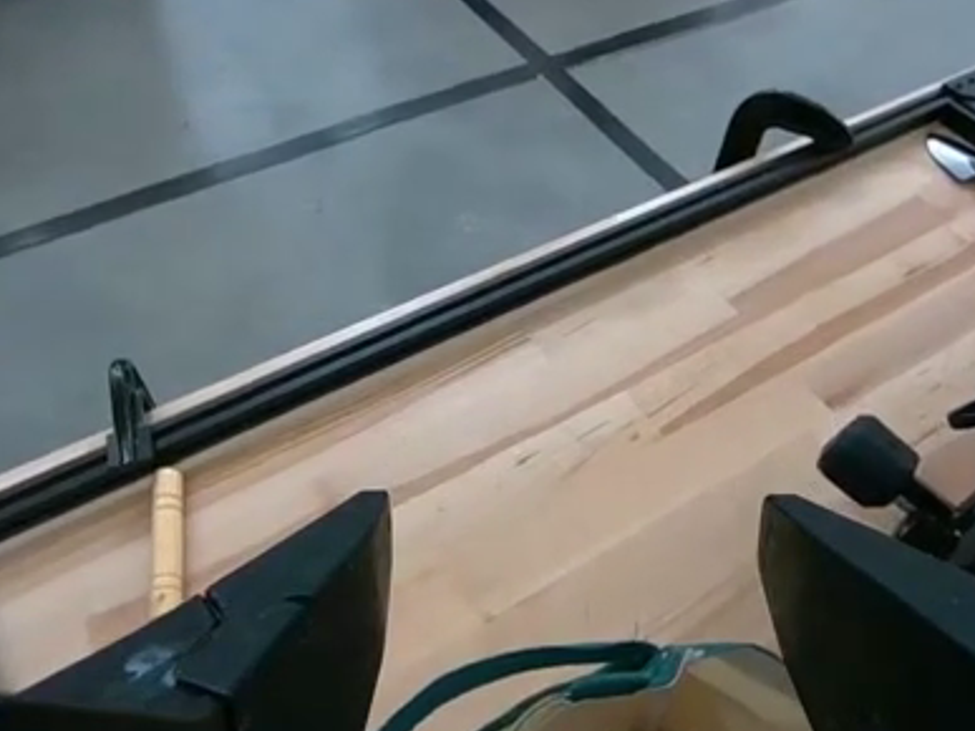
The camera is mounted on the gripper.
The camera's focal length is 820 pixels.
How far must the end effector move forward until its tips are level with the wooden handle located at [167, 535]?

12.1 inches

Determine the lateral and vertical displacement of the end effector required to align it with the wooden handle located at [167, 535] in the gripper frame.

7.8 inches left, 6.8 inches down

